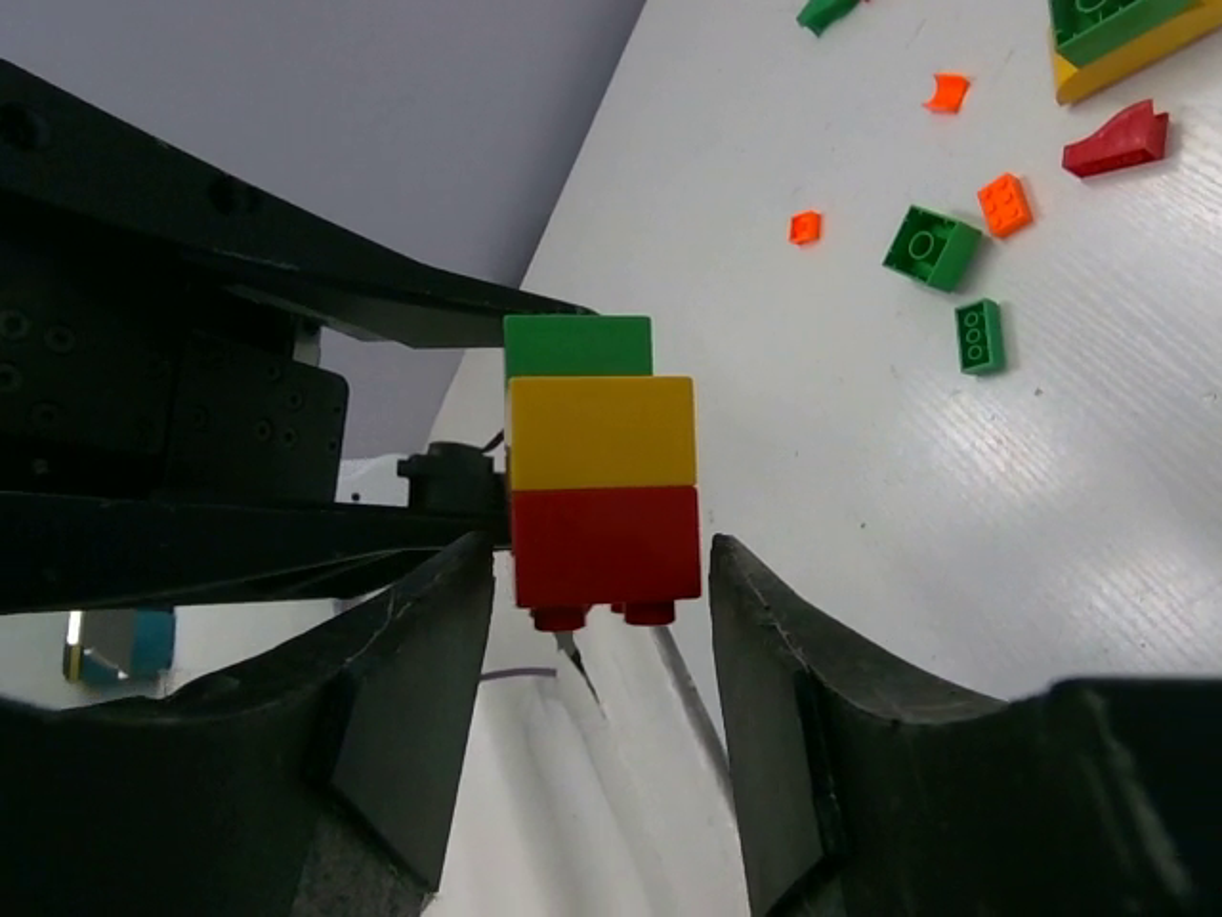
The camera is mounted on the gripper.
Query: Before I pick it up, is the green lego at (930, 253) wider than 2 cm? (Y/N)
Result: Y
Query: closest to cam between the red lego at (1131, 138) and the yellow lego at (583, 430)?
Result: the yellow lego
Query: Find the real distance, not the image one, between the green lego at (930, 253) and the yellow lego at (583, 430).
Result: approx. 28.9 cm
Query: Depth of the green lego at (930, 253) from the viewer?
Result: approx. 35.5 cm
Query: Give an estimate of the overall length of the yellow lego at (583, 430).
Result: approx. 3.2 cm
